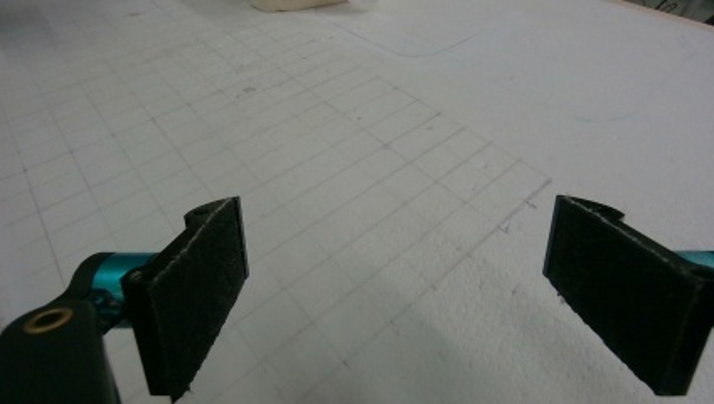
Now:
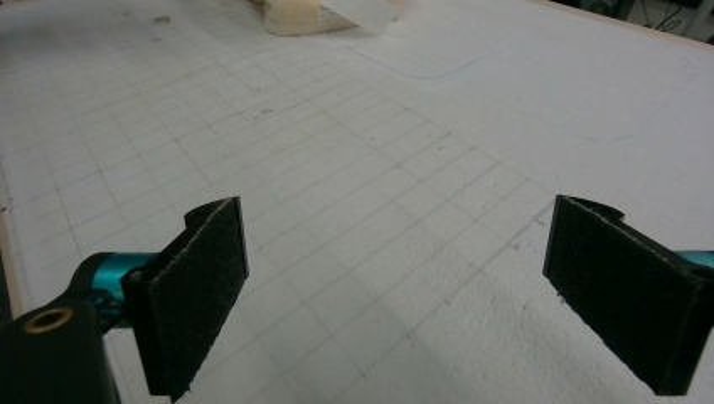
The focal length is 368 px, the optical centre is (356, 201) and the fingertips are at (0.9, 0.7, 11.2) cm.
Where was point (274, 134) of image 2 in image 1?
[257, 114]
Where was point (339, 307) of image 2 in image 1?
[321, 292]
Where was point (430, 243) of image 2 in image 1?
[417, 226]
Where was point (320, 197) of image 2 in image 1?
[304, 179]
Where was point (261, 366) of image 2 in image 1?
[238, 354]
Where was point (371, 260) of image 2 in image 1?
[355, 244]
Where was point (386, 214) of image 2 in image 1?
[372, 196]
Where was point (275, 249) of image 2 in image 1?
[255, 233]
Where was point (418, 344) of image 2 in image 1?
[402, 330]
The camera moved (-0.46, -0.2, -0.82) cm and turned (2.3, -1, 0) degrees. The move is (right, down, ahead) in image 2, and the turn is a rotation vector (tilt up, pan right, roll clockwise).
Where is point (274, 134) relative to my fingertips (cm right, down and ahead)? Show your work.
In image 1: (257, 114)
Lens distortion: small
Corrected for the turn = (257, 114) rotated by (-2.3, 1, 0) degrees = (265, 130)
Disparity in x = 265 - 274 = -9 px, too small to triangulate
Depth ≈ 24.5 cm
Right of the camera = (x - centre x) * depth / focal length = (274 - 356) * 24.5 / 368 = -5.5 cm
Down from the camera = (y - centre y) * depth / focal length = (134 - 201) * 24.5 / 368 = -4.5 cm
Offset = (right, down, depth) - fingertips = (-5.5, -4.5, 24.5) - (0.9, 0.7, 11.2) = (-6.4, -5.2, 13.3) cm
Would closing now pinch that exact spot? no
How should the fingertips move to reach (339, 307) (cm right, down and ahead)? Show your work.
In image 1: (321, 292)
Lens distortion: small
Corrected for the turn = (321, 292) rotated by (-2.3, 1, 0) degrees = (327, 308)
Disparity in x = 327 - 339 = -12 px
Pixels from centre = 327 - 356 = -29 px
Depth = (focal length * move right - pixels from centre * move ahead) / disparity = (368 * (-0.46) - (-29) * (-0.82)) / (-12) = (-169.28 - 23.78) / (-12) = -193.06 / (-12) = 16.1 cm
Right of the camera = (x - centre x) * depth / focal length = (339 - 356) * 16.1 / 368 = -0.7 cm
Down from the camera = (y - centre y) * depth / focal length = (307 - 201) * 16.1 / 368 = 4.6 cm
Offset = (right, down, depth) - fingertips = (-0.7, 4.6, 16.1) - (0.9, 0.7, 11.2) = (-1.6, 3.9, 4.9) cm
Would closing now pinch that exact spot? no
